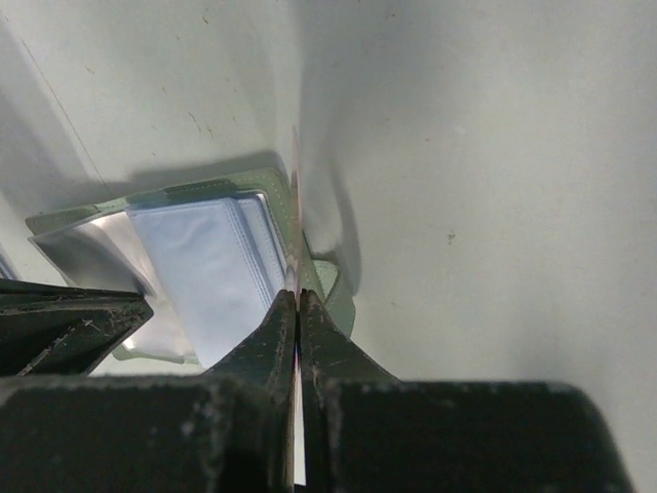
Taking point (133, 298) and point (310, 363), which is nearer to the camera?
point (310, 363)

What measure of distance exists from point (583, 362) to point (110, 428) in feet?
0.578

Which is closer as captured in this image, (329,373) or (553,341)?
(329,373)

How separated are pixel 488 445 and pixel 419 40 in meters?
0.125

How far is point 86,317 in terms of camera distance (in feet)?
0.668

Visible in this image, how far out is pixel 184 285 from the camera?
0.205 meters

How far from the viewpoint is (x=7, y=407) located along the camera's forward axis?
3.2cm

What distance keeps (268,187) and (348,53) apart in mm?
56

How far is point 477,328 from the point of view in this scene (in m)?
0.175

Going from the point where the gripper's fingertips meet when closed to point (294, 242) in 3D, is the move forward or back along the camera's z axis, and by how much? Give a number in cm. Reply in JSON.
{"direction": "forward", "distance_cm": 2.3}

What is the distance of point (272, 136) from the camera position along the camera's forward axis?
16.3cm

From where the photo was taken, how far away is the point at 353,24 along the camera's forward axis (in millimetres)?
134

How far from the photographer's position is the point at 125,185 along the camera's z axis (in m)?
0.201

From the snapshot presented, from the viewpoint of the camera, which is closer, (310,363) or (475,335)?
(310,363)

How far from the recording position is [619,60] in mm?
118

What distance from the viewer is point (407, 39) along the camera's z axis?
0.433 ft

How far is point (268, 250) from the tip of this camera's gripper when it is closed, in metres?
0.038

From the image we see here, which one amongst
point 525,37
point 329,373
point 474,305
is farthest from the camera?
point 474,305

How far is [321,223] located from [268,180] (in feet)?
0.088

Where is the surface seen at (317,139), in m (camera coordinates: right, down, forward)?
(-0.004, -0.038, 0.157)

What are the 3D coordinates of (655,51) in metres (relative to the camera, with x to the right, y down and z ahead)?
(0.081, -0.049, 0.115)

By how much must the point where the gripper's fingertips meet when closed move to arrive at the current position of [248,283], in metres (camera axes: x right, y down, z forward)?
(-0.025, -0.001, 0.043)

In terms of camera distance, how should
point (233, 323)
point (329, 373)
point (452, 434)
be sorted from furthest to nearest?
point (233, 323)
point (329, 373)
point (452, 434)

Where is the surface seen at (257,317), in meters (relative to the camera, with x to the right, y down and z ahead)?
(-0.033, 0.033, 0.200)

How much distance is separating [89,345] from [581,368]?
21.5cm

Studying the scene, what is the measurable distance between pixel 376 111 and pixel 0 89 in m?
0.182

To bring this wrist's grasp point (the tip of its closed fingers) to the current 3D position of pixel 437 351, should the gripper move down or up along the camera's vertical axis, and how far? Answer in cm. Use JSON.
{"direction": "down", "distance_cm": 2.6}
